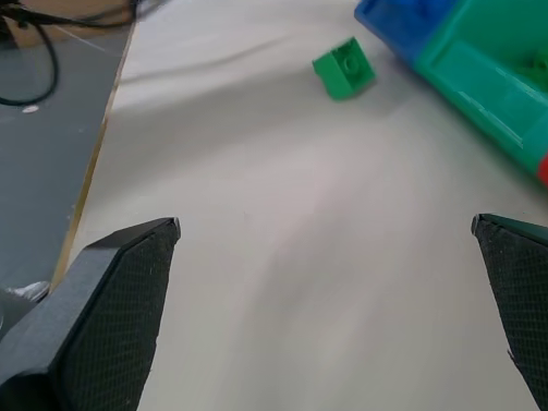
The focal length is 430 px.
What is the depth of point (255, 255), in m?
0.195
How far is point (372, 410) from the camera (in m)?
0.136
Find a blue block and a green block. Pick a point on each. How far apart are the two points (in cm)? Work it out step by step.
Blue block: pixel (402, 13), depth ~ 30.8 cm
Green block: pixel (343, 70), depth ~ 29.0 cm
Difference in the image plane ~ 6.4 cm
Depth difference = 30.8 - 29.0 = 1.8 cm
Straight-line distance = sqrt(difference in the image plane**2 + depth difference**2) = sqrt(6.4**2 + 1.8**2) = 6.6 cm
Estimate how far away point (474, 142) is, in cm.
24.5
